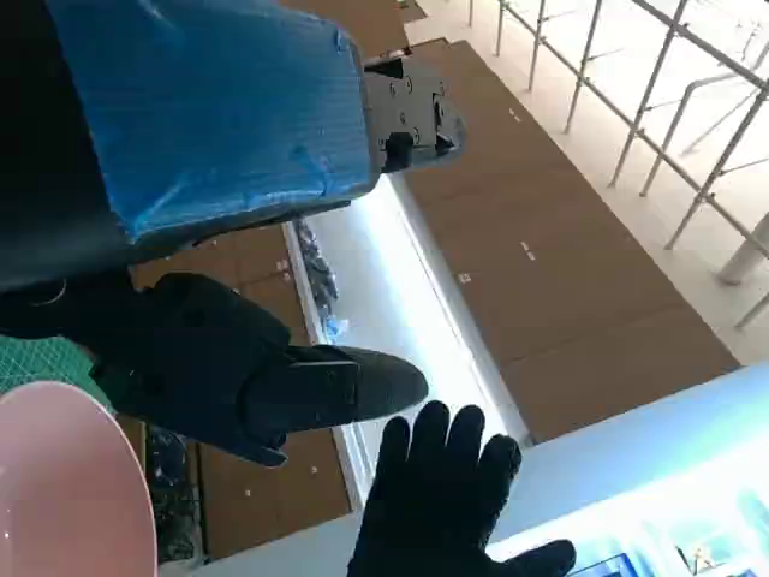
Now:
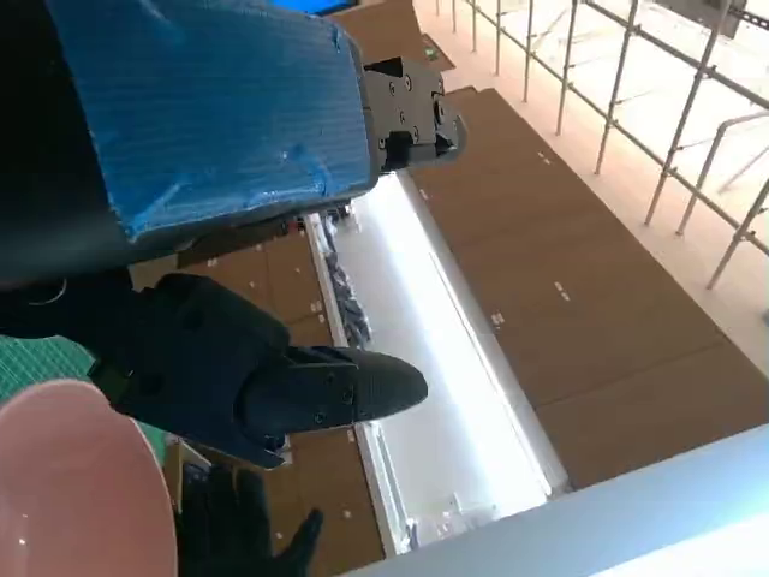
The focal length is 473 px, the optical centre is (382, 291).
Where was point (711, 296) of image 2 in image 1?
[670, 256]
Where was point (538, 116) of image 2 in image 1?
[510, 70]
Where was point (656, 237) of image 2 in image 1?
[621, 198]
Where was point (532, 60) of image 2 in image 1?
[506, 12]
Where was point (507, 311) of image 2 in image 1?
[475, 272]
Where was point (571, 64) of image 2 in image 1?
[545, 16]
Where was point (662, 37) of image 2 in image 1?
out of view
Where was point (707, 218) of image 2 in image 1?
[670, 179]
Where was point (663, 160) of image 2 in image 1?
[632, 120]
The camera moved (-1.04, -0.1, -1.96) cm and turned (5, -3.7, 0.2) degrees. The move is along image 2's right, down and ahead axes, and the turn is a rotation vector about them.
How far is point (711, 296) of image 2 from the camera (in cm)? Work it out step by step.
Same point in image 1: (670, 256)
Lens distortion: small
With the camera's turn undone = (670, 256) rotated by (-5, 3.7, -0.2) degrees = (713, 296)
Shift in x = 713 − 711 = 2 px, too small to triangulate
Estimated depth ≈ 227.8 cm
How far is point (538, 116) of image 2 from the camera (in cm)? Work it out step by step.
Same point in image 1: (510, 70)
Lens distortion: small
With the camera's turn undone = (510, 70) rotated by (-5, 3.7, -0.2) degrees = (537, 114)
Shift in y = 114 − 116 = -2 px, too small to triangulate
Estimated depth ≈ 339.7 cm
